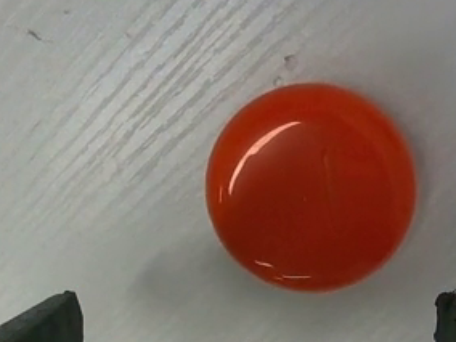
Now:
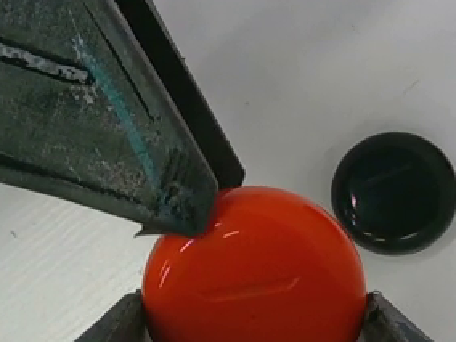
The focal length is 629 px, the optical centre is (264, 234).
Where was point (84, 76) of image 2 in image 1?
moved
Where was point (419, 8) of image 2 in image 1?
out of view
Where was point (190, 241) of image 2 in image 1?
moved
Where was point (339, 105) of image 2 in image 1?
out of view
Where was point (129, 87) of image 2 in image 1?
moved
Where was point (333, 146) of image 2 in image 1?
out of view
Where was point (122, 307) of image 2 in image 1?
on the gripper
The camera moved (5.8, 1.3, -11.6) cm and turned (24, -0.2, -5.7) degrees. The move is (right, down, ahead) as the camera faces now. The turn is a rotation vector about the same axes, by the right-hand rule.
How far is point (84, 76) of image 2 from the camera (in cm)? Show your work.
Match in image 1: it moved, so can't triangulate
Estimated depth ≈ 11.5 cm
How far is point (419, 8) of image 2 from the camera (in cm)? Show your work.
Match in image 1: out of view, so can't triangulate
Estimated depth ≈ 27.2 cm
